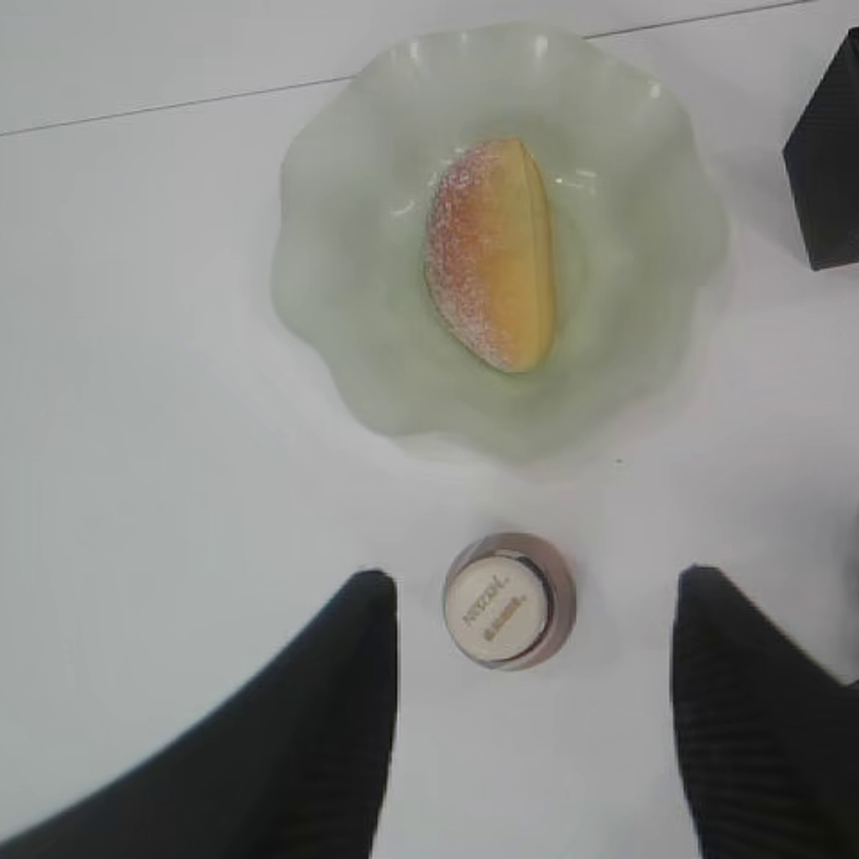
Question: the bread how wide
(Unit: centimetres) Number only.
Answer: 6.0

